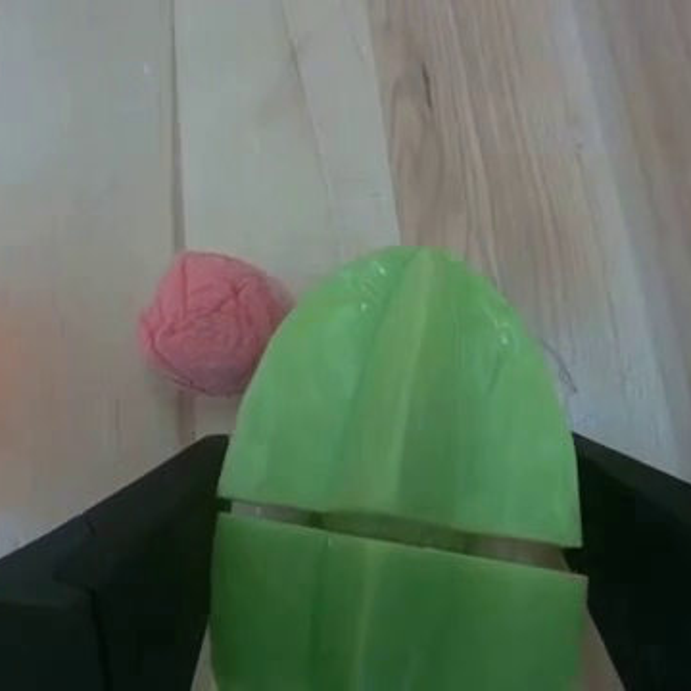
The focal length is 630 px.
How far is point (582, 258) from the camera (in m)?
0.12
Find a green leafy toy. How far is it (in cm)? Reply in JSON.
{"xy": [402, 438], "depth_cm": 7.7}
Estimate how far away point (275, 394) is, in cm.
8.5
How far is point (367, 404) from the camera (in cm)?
8.1
